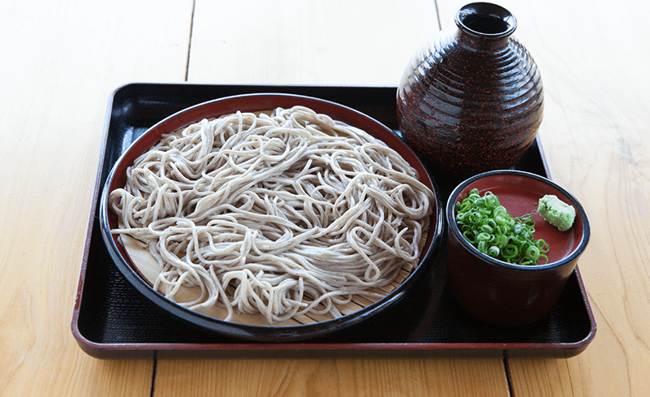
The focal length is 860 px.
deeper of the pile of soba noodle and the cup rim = the pile of soba noodle
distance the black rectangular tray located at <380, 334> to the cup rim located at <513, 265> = 0.097 meters
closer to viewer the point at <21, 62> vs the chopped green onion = the chopped green onion
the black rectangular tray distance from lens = 0.538 meters
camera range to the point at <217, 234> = 0.563 meters
